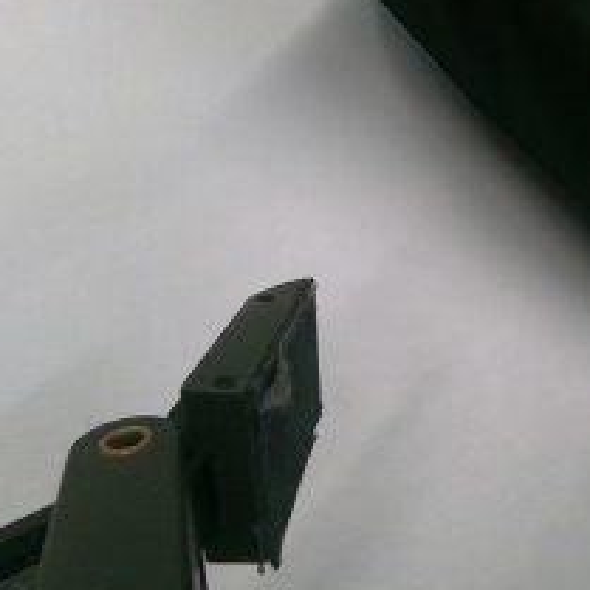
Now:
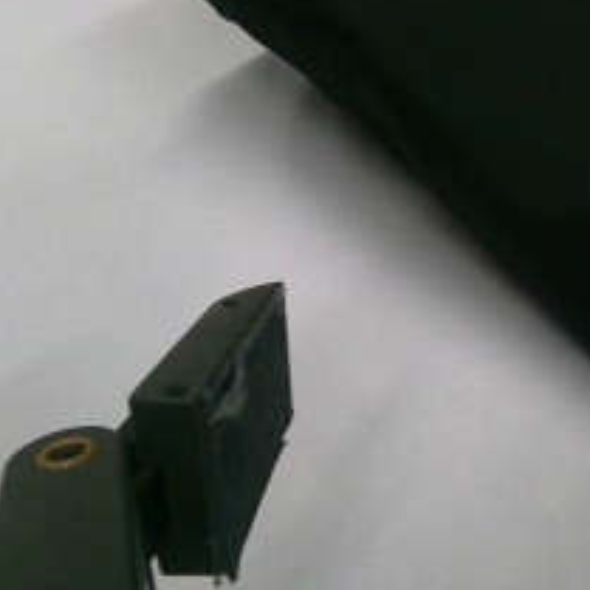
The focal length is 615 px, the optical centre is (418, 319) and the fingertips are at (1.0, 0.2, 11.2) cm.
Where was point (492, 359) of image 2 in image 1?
[516, 345]
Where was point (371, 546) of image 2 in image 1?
[395, 536]
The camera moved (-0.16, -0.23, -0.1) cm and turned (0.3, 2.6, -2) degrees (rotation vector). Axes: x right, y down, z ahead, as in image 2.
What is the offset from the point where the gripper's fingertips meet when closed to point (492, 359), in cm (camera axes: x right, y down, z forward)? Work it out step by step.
Match in image 1: (516, 345)
Lens distortion: small
With the camera's turn undone = (516, 345) rotated by (-0.3, -2.6, 2) degrees = (487, 351)
Shift in y = 351 - 359 = -8 px, too small to triangulate
Depth ≈ 19.6 cm
Right of the camera = (x - centre x) · depth / focal length = (492 - 418) · 19.6 / 615 = 2.4 cm
Down from the camera = (y - centre y) · depth / focal length = (359 - 319) · 19.6 / 615 = 1.3 cm
Offset = (right, down, depth) - fingertips = (2.4, 1.3, 19.6) - (1.0, 0.2, 11.2) = (1.4, 1.1, 8.4) cm
If I closed now, would that point be between the fingertips? no
